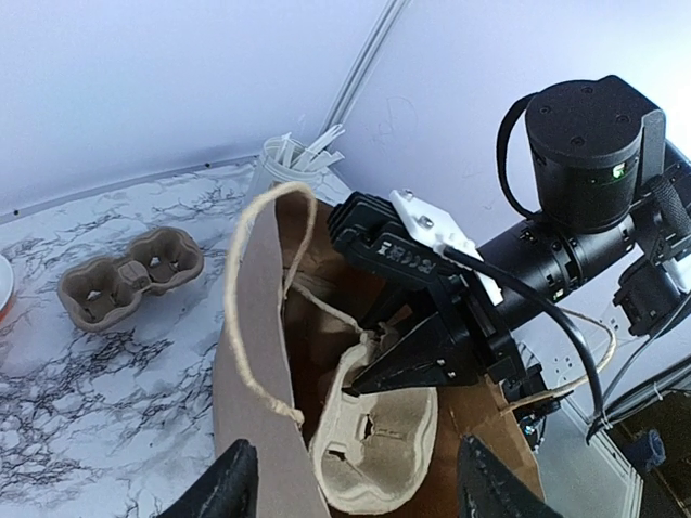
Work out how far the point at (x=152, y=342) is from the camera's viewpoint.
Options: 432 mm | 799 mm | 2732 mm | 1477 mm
432 mm
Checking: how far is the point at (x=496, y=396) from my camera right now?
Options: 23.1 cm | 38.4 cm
23.1 cm
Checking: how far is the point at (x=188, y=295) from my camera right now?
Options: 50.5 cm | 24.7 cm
50.5 cm
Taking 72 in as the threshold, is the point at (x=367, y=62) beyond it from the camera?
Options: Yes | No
No
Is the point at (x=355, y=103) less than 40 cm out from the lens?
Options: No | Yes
No
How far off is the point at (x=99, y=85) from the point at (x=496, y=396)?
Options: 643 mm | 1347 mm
643 mm
